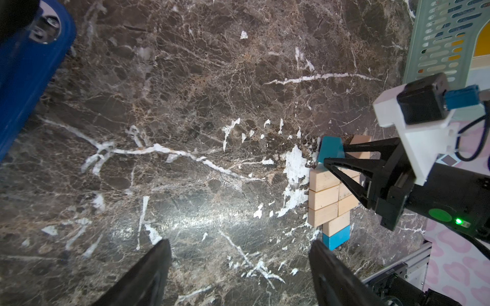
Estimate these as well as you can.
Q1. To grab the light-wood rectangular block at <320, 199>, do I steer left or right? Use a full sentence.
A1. Relative to my fingers, the light-wood rectangular block at <320, 199> is on my right.

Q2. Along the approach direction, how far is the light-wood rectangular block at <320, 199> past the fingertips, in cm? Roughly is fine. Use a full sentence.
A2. The gripper's remaining advance to be level with the light-wood rectangular block at <320, 199> is 16 cm.

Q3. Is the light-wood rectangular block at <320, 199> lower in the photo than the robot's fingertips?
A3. No.

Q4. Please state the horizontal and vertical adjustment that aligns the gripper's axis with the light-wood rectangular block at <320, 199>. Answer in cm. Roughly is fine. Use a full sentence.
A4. To line the gripper up with the light-wood rectangular block at <320, 199> in its own frame, it should move 13 cm to the right and 10 cm down.

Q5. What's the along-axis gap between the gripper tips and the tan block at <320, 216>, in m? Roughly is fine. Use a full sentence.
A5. The forward distance from the fingertips along the gripper's axis to the tan block at <320, 216> is 0.15 m.

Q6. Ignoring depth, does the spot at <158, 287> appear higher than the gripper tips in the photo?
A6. No.

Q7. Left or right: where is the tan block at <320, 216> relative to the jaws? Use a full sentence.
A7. To line up with the tan block at <320, 216>, the gripper must shift right.

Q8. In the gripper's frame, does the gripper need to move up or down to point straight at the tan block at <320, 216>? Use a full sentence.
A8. To aim directly at the tan block at <320, 216>, the end effector must shift, in its own frame, down.

